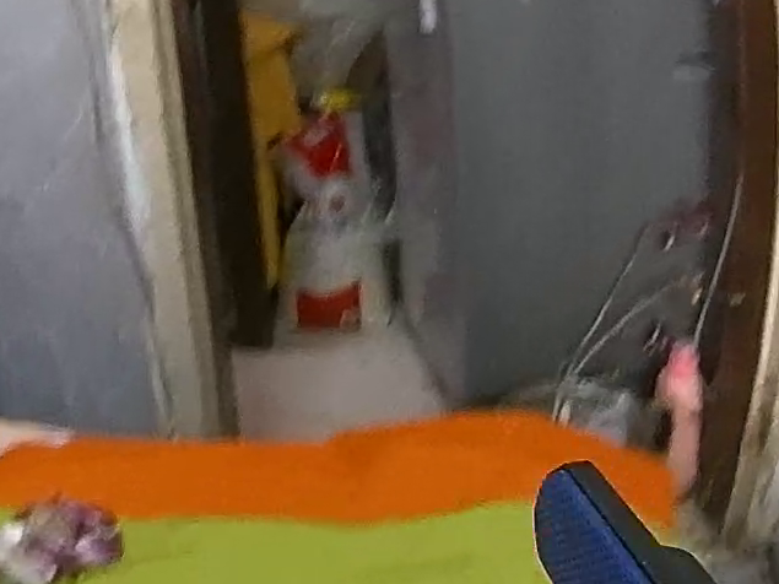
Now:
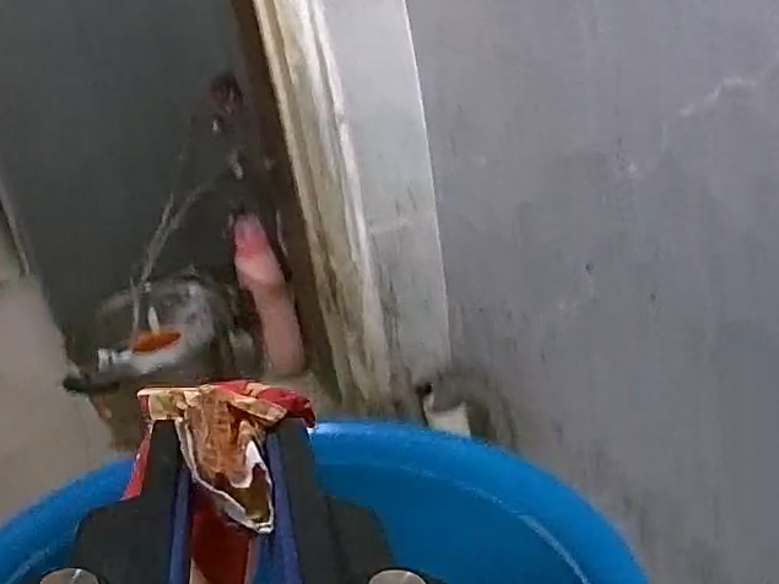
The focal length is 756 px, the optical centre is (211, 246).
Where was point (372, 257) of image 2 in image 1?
out of view
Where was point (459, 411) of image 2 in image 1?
out of view
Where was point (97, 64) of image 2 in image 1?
[575, 153]
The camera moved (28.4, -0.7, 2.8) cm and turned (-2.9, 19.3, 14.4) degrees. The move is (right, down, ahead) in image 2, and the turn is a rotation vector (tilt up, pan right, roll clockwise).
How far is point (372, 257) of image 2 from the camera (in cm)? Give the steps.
In image 1: out of view, so can't triangulate
Depth by eye: about 86.4 cm
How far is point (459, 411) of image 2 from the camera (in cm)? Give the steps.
In image 1: out of view, so can't triangulate
Depth by eye: about 83.7 cm
